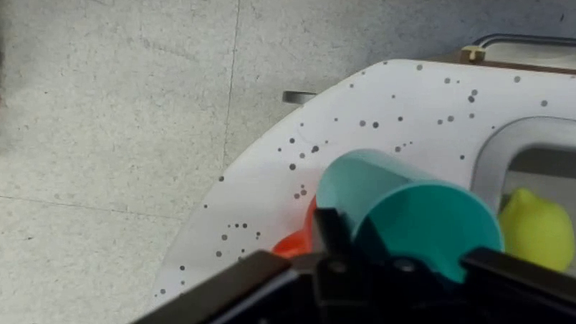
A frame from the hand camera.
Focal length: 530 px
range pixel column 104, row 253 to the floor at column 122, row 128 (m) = 0.21
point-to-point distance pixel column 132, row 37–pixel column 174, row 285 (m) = 0.62
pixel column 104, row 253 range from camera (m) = 0.85
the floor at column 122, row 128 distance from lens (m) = 0.83
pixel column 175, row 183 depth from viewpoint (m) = 0.83
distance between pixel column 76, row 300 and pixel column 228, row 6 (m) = 0.54
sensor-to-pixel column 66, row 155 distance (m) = 0.83
